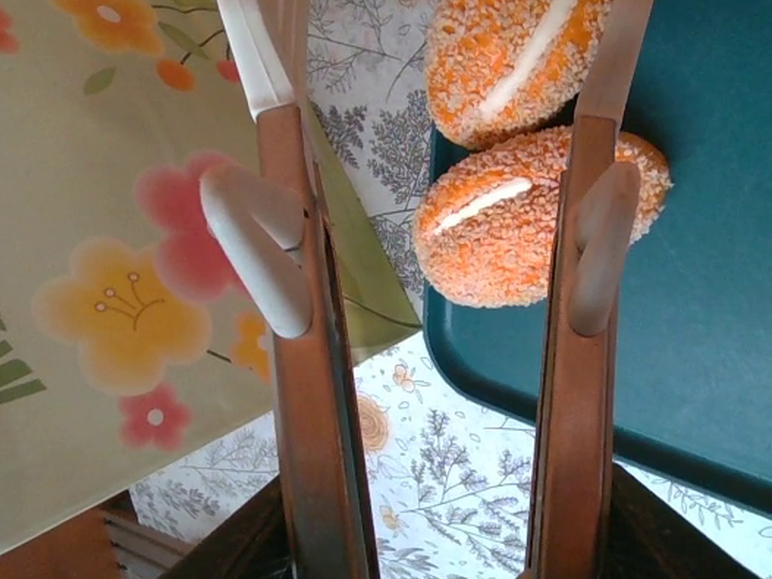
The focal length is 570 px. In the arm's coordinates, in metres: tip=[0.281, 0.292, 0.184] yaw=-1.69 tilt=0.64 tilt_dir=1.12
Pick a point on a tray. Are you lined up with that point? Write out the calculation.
Tray: at (760, 378)
Going straight down, the gripper lands at: (450, 493)
Gap right in the picture ≈ 0.030 m
Gap up in the picture ≈ -0.034 m (measured in the arm's xy plane; from this camera angle, the point appears above the landing spot)
Picture right, in the arm's axes = (cos(yaw), sin(yaw)) = (cos(-1.69), sin(-1.69)) = (-0.119, -0.993)
Picture up, in the arm's axes = (-sin(yaw), cos(yaw)) = (0.993, -0.119)
Move = gap right * picture right + gap up * picture up = 0.030 * (-0.119, -0.993) + (-0.034) * (0.993, -0.119) = (-0.037, -0.026) m
Target = tip + move = (0.281, 0.292) + (-0.037, -0.026) = (0.244, 0.266) m
Length of the move = sqrt((-0.037)^2 + (-0.026)^2) = 0.045 m
Lined up (within 0.02 m)? 0.045 >= 0.02, so no
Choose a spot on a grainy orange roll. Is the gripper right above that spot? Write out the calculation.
Grainy orange roll: at (518, 18)
Going straight down, the gripper lands at: (450, 493)
Gap right in the picture ≈ -0.049 m (measured in the arm's xy plane; from this camera angle, the point appears right of the landing spot)
Gap up in the picture ≈ 0.095 m
Picture right, in the arm's axes = (cos(yaw), sin(yaw)) = (cos(-1.69), sin(-1.69)) = (-0.119, -0.993)
Picture up, in the arm's axes = (-sin(yaw), cos(yaw)) = (0.993, -0.119)
Move = gap right * picture right + gap up * picture up = -0.049 * (-0.119, -0.993) + 0.095 * (0.993, -0.119) = (0.100, 0.037) m
Target = tip + move = (0.281, 0.292) + (0.100, 0.037) = (0.381, 0.329) m
Length of the move = sqrt(0.100^2 + 0.037^2) = 0.107 m
Lined up (within 0.02 m)? 0.107 >= 0.02, so no
